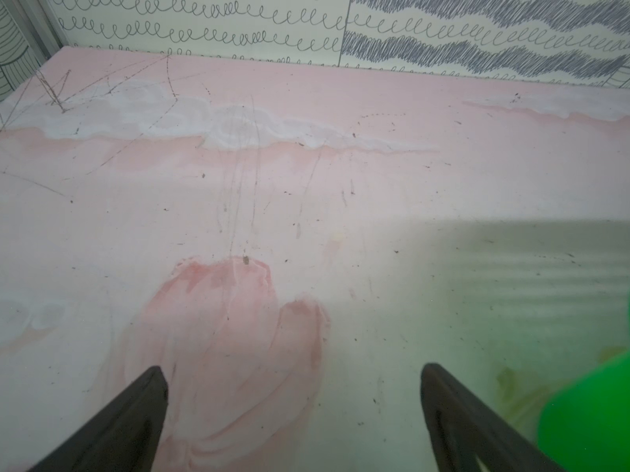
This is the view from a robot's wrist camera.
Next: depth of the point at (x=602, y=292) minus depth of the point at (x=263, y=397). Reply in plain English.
The additional distance from the camera to the point at (x=602, y=292), beyond the point at (x=263, y=397), is 6.5cm.

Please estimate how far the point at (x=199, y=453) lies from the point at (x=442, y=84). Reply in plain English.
The vector from the point at (x=199, y=453) to the point at (x=442, y=84) has a length of 42.2cm.

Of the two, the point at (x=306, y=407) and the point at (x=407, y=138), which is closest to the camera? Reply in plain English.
In the comparison between the point at (x=306, y=407) and the point at (x=407, y=138), the closer to the camera is the point at (x=306, y=407).

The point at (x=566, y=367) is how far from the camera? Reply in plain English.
The camera is separated from the point at (x=566, y=367) by 16.6cm.

